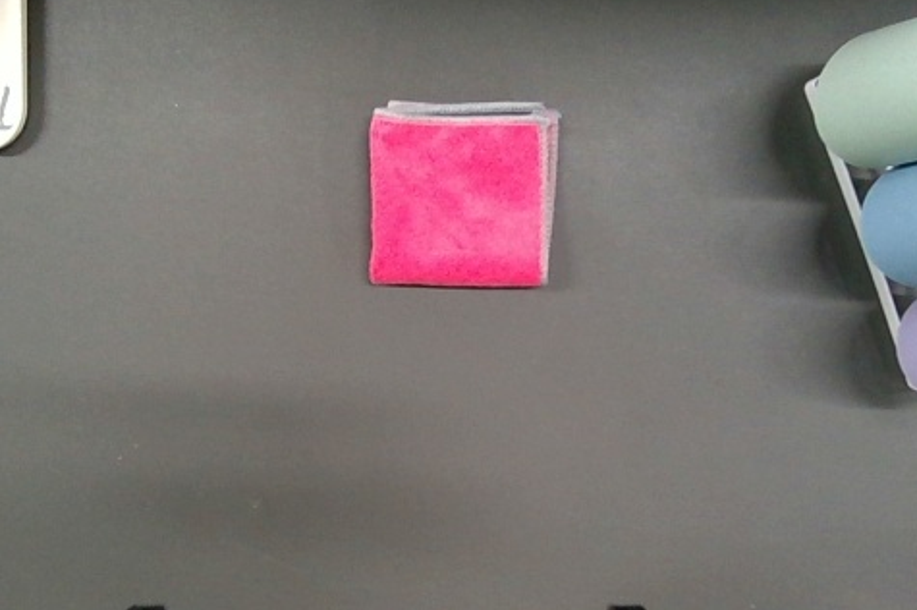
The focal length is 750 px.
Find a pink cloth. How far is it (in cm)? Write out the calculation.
Pixel: (462, 172)
Edges: (374, 194), (554, 196)
Span in pixels = √((554 - 374)² + (196 - 194)²) = 180 px
Real span ≈ 12.1 cm
Distance from the camera = focal length · real span / span in pixels = 750 · 12.1 / 180 = 50.4 cm
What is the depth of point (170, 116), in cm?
52.4
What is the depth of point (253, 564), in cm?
58.7
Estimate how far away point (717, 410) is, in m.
0.53
